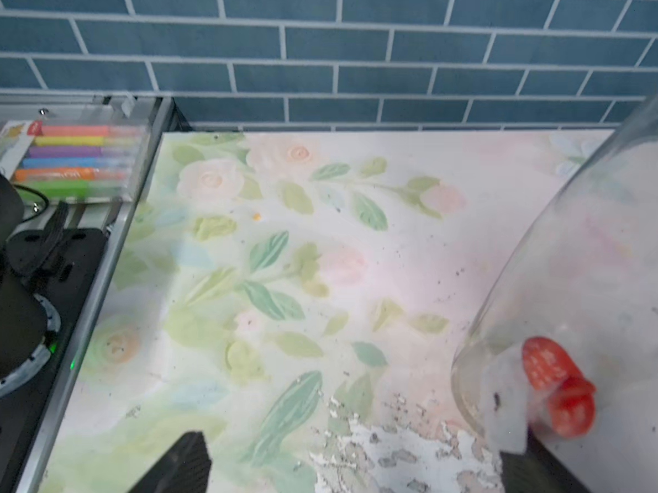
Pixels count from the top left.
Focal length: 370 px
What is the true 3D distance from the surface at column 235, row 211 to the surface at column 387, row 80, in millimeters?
254
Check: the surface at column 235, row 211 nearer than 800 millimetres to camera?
Yep.
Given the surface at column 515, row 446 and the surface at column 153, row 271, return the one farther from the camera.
surface at column 153, row 271
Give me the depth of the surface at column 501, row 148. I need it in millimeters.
432
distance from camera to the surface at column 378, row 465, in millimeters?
231
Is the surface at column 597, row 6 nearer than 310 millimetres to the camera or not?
Nope.
